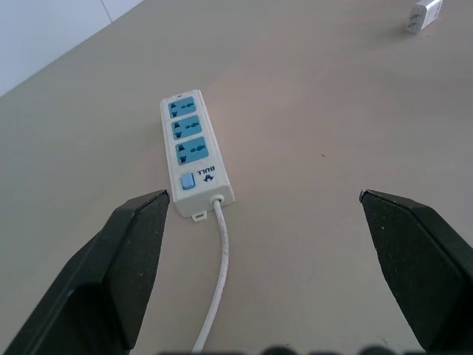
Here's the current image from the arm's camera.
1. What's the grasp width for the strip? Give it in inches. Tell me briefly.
Roughly 2.0in.
